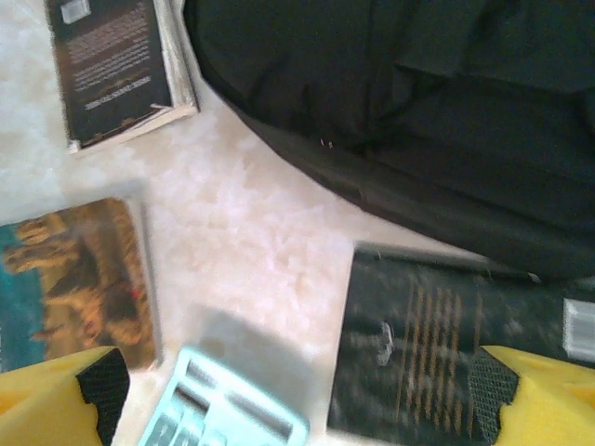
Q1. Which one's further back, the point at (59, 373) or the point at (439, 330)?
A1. point at (439, 330)

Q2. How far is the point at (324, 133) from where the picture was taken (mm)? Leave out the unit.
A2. 272

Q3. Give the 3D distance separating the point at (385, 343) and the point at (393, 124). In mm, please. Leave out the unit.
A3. 168

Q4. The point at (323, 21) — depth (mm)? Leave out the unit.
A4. 267

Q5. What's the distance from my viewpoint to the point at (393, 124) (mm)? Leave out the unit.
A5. 264

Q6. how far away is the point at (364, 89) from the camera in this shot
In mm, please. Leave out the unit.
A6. 267

